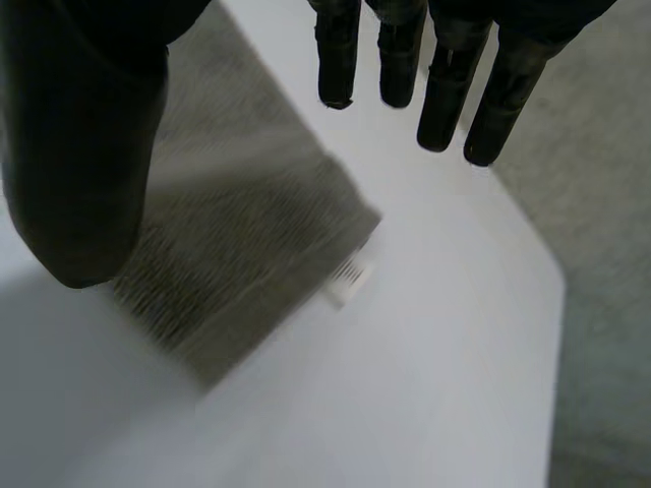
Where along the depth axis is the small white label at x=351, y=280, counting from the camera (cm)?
27.4 cm
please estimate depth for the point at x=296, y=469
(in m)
0.187 m
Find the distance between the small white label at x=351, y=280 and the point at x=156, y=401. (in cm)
14.6 cm
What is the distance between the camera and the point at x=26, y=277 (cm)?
15.2 cm
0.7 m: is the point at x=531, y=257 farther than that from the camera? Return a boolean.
false
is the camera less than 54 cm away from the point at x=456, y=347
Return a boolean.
true
